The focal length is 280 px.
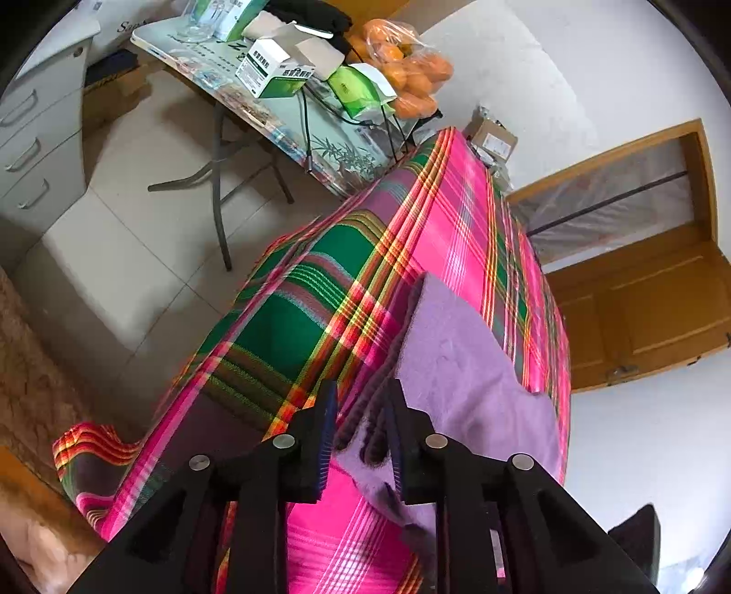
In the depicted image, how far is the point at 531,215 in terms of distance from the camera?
1.556 meters

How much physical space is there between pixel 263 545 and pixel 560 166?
1634 mm

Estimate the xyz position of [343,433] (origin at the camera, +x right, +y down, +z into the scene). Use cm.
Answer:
(-1.1, 6.1, 13.6)

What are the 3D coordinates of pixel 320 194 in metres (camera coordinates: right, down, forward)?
(-0.192, -0.533, 1.166)

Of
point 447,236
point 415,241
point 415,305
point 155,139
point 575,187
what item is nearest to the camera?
point 415,305

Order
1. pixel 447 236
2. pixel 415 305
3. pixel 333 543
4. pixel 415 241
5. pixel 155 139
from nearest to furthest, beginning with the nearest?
pixel 333 543
pixel 415 305
pixel 415 241
pixel 447 236
pixel 155 139

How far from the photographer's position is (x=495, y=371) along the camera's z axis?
0.765 ft

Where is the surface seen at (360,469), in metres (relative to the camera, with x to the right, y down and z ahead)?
(-0.002, 0.078, 0.126)

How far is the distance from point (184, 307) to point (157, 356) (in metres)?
0.164

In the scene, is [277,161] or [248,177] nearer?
[248,177]

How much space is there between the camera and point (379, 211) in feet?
0.696

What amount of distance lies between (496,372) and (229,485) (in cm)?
23.5

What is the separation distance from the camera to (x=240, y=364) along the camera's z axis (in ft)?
0.387

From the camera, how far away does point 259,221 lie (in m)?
0.929

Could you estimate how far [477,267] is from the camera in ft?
1.039

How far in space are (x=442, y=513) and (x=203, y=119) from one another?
131.2 cm

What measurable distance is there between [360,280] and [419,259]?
75 mm

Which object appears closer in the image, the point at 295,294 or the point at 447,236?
the point at 295,294

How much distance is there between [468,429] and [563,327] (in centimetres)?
75.2

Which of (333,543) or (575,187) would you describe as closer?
(333,543)

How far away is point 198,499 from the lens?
4.9 centimetres

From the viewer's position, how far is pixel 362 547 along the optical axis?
0.127 meters

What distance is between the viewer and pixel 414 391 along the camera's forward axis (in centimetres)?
15.6
